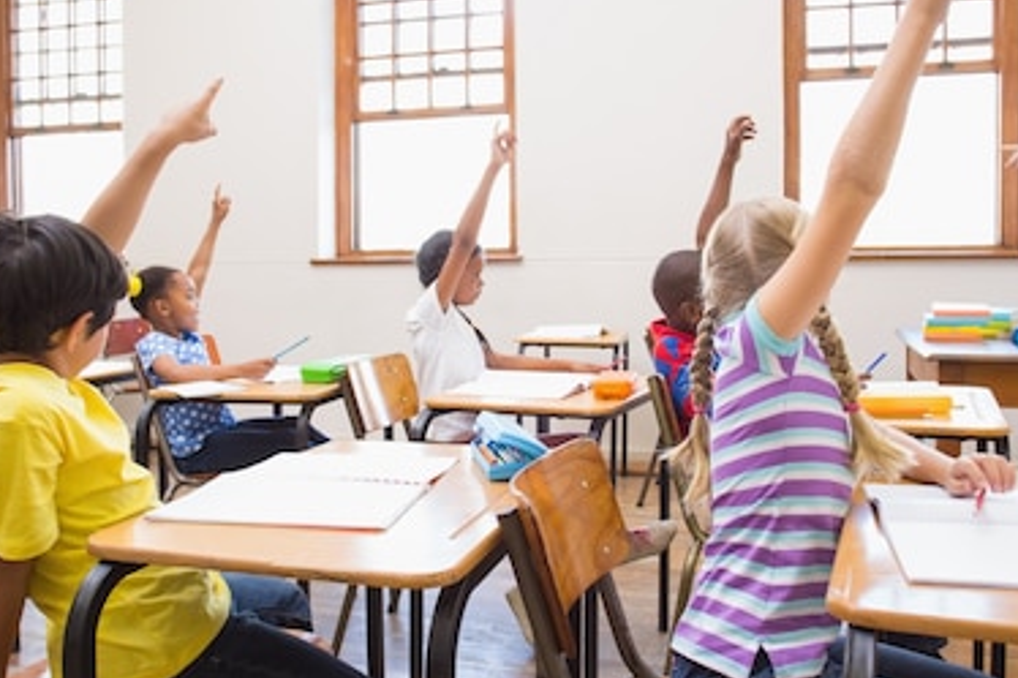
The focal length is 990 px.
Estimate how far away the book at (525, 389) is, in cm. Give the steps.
Opposite edges: (455, 387), (584, 391)
Actual size ~ 35.8 cm
Apparent size = sqrt((584 - 455)**2 + (391 - 387)**2) = 129 px
Depth = focal length * actual size / apparent size = 990 * 35.8 / 129 = 274.7 cm
